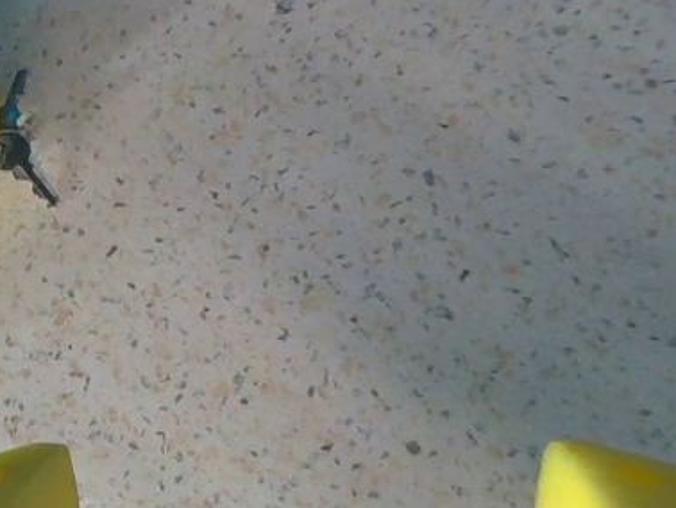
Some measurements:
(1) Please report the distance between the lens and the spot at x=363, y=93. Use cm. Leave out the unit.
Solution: 20.8
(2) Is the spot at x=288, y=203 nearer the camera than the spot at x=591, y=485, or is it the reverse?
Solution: spot at x=591, y=485
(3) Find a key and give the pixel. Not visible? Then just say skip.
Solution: x=15, y=151
